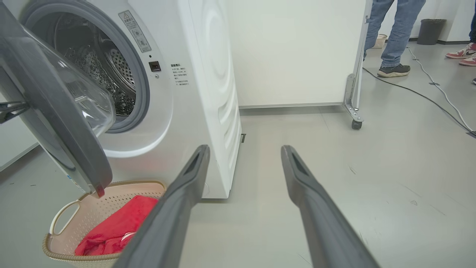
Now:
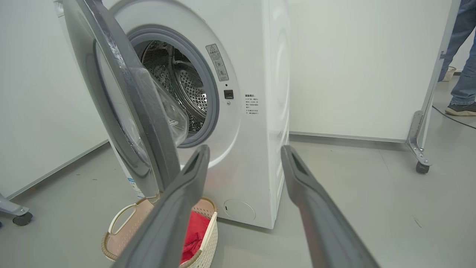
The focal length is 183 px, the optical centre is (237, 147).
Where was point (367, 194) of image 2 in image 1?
[311, 154]
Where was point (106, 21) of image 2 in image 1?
out of view
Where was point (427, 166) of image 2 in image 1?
[360, 122]
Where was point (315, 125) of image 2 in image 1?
[263, 97]
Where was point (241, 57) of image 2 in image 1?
[157, 22]
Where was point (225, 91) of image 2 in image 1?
[150, 63]
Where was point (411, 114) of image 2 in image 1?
[345, 77]
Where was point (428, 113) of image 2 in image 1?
[360, 75]
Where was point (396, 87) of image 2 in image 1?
[330, 53]
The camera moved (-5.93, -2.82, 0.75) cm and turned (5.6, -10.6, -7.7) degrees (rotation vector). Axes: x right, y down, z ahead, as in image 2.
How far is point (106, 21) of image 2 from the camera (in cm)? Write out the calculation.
In image 1: out of view, so can't triangulate
Estimated depth ≈ 19.6 cm
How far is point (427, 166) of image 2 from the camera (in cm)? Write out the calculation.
In image 1: (360, 122)
Lens distortion: too large to triangulate
Estimated depth ≈ 72.2 cm
